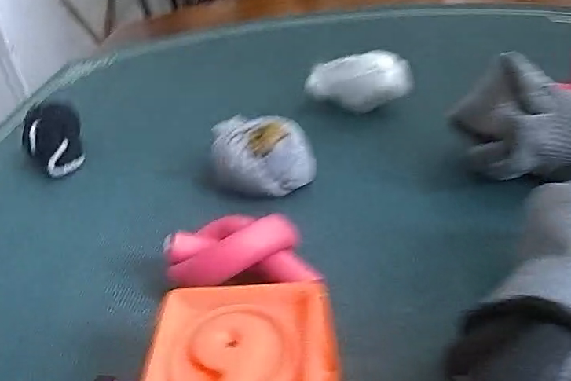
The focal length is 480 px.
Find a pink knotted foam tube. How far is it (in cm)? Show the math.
Pixel: (232, 253)
Edge pixels: (164, 253), (297, 247)
Apparent size = √((297 − 164)² + (253 − 247)²) = 133 px
Real size ≈ 6.0 cm
Distance from the camera = focal length × real size / apparent size = 480 × 6.0 / 133 = 21.7 cm
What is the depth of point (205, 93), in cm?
41.4
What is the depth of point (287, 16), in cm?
57.0
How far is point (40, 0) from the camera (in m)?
1.731
